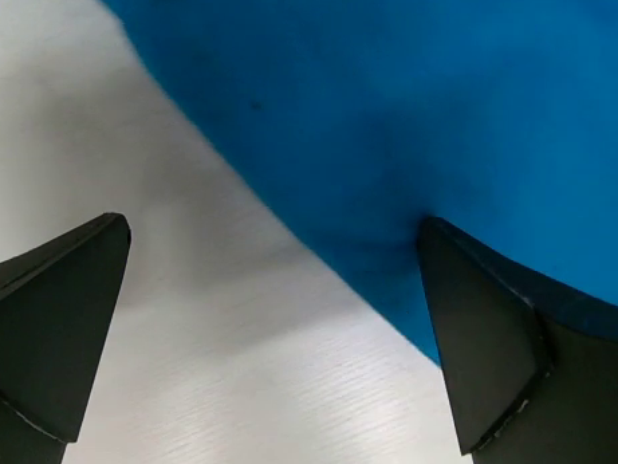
**Which way, and how far, should the hand shift sideways to be centered on the blue cloth @ [406, 3]? A rough figure will do. It may not be in the frame, in which case answer "None".**
4 cm to the right to line up with the blue cloth @ [406, 3].

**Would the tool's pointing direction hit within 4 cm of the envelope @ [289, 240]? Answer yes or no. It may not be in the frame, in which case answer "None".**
None

